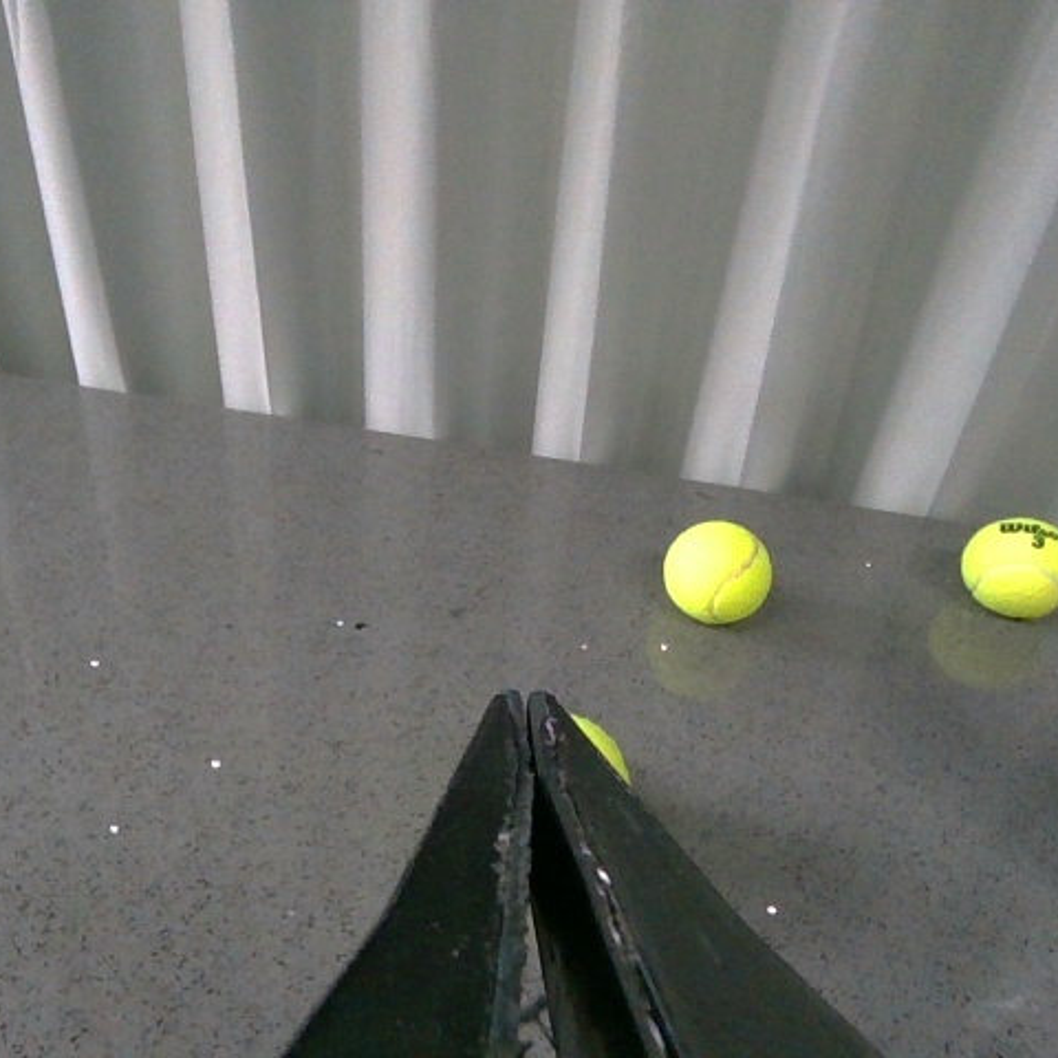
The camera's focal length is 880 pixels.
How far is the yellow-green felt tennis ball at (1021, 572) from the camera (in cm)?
58.7
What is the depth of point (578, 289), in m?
0.679
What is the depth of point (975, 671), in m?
0.542
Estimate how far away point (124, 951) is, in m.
0.357
